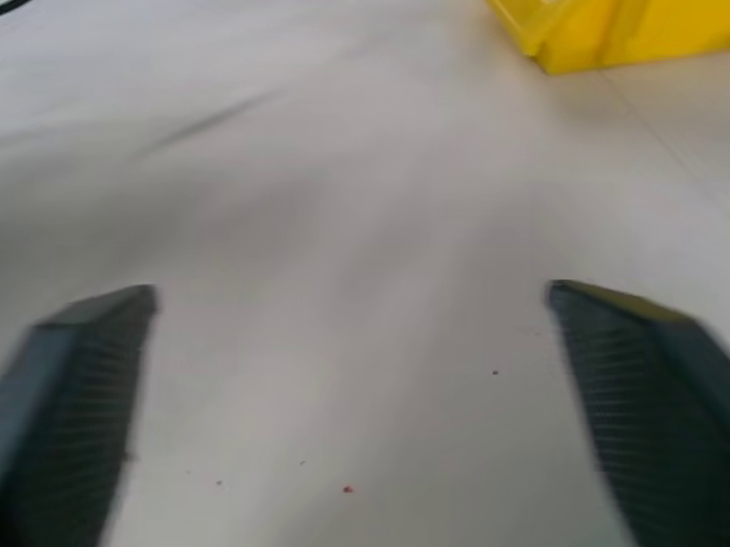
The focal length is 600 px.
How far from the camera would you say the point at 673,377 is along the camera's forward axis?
0.236 ft

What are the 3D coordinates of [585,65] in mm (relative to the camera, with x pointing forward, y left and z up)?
(367, -135, 128)

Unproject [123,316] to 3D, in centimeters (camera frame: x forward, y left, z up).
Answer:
(8.5, 3.6, -0.6)

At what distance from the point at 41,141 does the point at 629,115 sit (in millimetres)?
333

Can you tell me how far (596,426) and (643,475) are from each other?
0.042 ft

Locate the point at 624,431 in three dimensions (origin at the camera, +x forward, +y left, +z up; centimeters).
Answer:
(8.1, -3.4, -2.1)

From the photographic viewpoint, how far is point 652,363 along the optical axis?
0.248 ft

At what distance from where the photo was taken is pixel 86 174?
30.3cm

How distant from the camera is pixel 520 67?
37.7 cm

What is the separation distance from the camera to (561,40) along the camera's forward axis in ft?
1.134

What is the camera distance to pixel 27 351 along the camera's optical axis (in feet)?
0.224

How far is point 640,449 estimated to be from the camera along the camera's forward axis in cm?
7.8

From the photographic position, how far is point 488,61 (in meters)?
0.381

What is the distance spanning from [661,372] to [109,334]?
0.070m

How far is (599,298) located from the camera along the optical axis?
9.1 centimetres

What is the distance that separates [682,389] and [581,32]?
32.6cm
